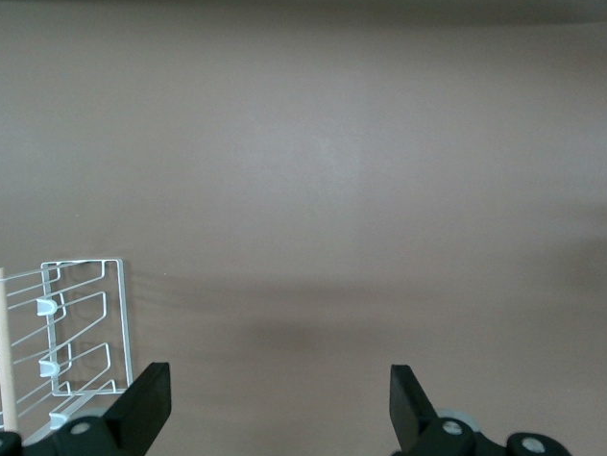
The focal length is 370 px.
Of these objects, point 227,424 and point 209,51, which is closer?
point 209,51

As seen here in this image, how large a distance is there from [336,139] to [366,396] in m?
0.425

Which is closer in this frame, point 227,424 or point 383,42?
point 383,42

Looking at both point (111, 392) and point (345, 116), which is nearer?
point (345, 116)

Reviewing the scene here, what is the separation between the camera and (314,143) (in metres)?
0.591

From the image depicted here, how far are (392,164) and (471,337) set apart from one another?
309 millimetres

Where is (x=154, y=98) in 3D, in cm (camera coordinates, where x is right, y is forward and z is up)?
(-23.9, 59.5, 20.7)

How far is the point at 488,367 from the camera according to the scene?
1.986 ft

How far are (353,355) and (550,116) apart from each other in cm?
49.0

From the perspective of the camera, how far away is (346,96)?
584mm

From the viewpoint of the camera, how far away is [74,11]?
590mm

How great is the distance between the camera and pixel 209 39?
585 millimetres

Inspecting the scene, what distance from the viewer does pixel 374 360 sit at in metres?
0.611

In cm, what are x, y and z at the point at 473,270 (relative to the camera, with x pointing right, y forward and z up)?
(27.3, 59.6, -6.9)

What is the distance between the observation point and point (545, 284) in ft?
1.945

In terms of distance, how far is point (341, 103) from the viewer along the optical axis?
0.585 meters

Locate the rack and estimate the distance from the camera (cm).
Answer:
(72, 328), 62.6 cm

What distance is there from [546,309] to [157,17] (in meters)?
0.777
